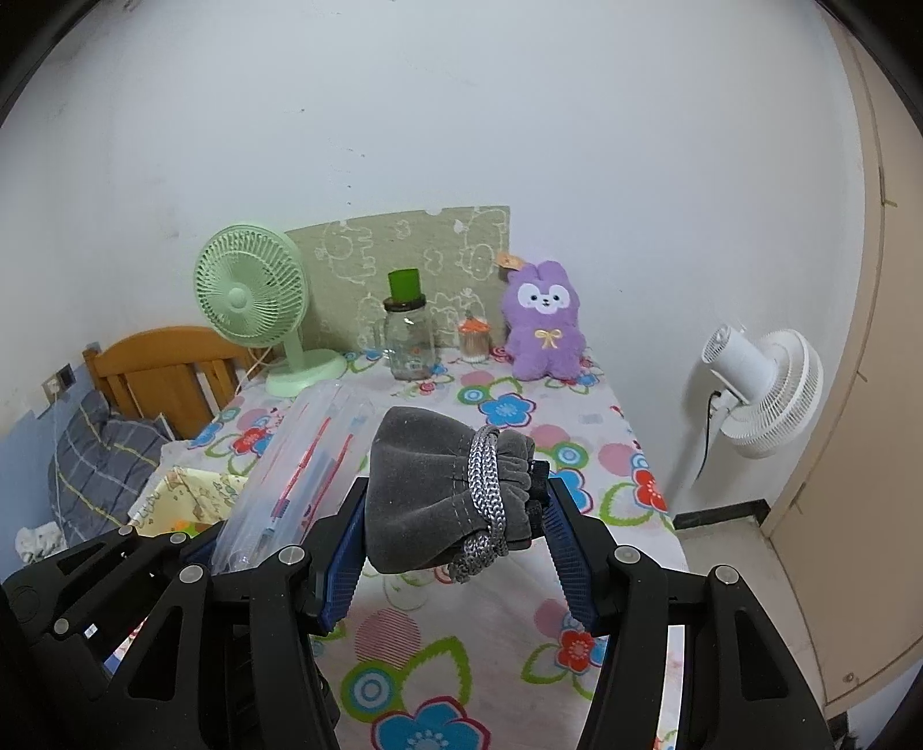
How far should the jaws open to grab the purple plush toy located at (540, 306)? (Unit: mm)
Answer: 120 millimetres.
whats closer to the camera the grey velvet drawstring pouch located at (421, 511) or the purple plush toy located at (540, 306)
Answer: The grey velvet drawstring pouch.
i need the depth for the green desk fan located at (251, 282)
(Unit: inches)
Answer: 17.8 inches.
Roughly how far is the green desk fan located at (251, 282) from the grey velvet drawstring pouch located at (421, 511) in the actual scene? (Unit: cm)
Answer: 50.8 centimetres.
